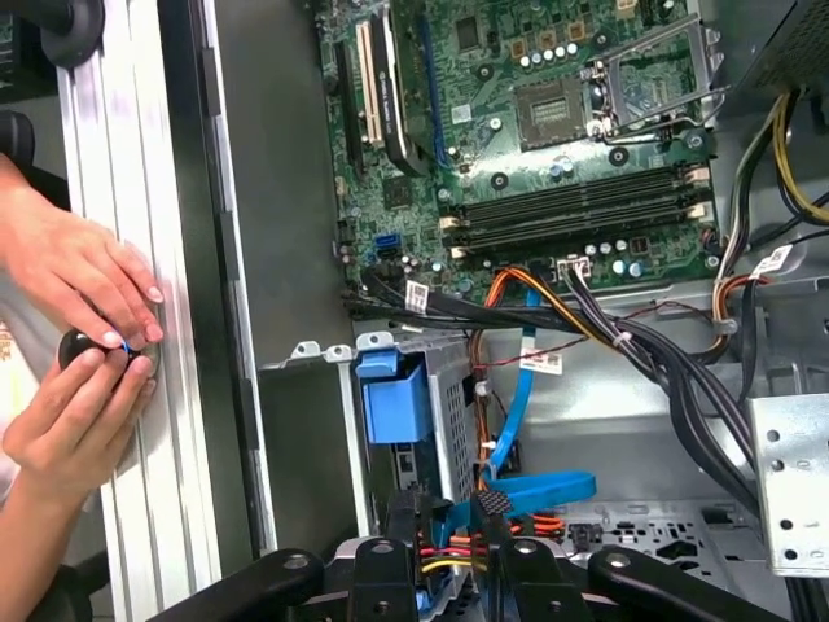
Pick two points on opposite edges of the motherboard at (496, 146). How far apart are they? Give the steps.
True span ~ 24.9 cm
Endpoints: (334, 153), (711, 137)
Apparent span = sqrt((711 - 334)**2 + (153 - 137)**2) = 377 px
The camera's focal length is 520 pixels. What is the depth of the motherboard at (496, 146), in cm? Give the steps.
Depth = focal length * true span / apparent span = 520 * 24.9 / 377 = 34.3 cm
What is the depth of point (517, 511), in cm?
17.7
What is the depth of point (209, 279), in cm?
22.9
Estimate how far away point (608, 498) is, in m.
0.342
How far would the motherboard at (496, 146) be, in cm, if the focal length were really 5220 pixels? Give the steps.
Depth = focal length * true span / apparent span = 5220 * 24.9 / 377 = 344.8 cm
